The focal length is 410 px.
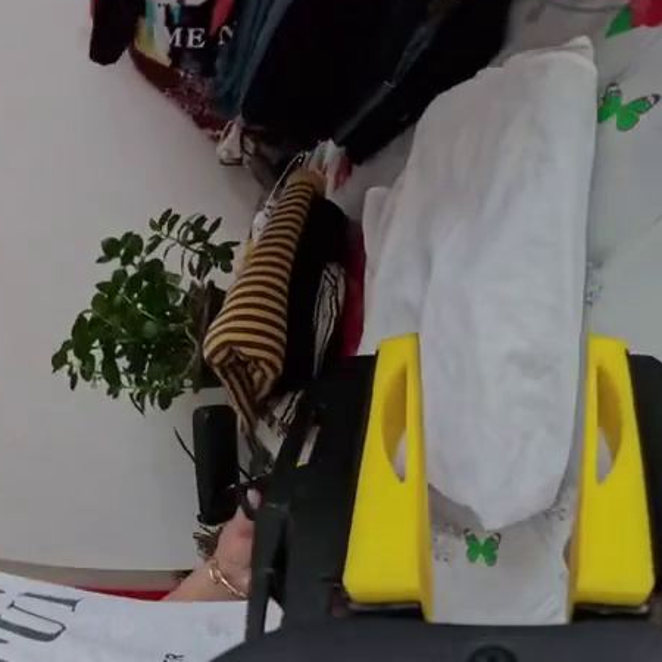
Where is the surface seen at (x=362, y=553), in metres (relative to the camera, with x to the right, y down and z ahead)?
(0.003, 0.038, 0.065)

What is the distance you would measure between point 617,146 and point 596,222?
0.054 m

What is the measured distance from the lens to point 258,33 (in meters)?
0.395

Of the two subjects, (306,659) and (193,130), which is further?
(193,130)

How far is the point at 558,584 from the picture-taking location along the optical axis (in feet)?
0.618

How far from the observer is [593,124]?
0.207 m

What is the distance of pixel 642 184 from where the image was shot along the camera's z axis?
6.99 inches

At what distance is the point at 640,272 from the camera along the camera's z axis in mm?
174

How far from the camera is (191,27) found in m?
0.369

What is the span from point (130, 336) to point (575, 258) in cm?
81.1

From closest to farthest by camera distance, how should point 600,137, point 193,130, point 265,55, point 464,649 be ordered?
point 464,649 → point 600,137 → point 265,55 → point 193,130

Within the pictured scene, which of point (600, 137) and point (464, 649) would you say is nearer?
point (464, 649)

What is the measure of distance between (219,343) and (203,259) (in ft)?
1.328

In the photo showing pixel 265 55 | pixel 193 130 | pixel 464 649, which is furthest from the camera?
pixel 193 130

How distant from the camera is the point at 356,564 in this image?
6.3 centimetres

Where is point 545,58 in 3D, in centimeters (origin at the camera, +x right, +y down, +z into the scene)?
(13.6, -20.0, 22.8)

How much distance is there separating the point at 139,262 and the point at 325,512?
946 millimetres

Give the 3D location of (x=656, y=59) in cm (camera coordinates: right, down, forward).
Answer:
(18.9, -18.3, 17.0)

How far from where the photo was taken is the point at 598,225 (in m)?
0.205

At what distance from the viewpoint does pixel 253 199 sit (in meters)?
1.198

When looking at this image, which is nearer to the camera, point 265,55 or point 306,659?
point 306,659

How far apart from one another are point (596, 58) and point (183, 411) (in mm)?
1242

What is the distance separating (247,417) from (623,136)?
57.1 cm
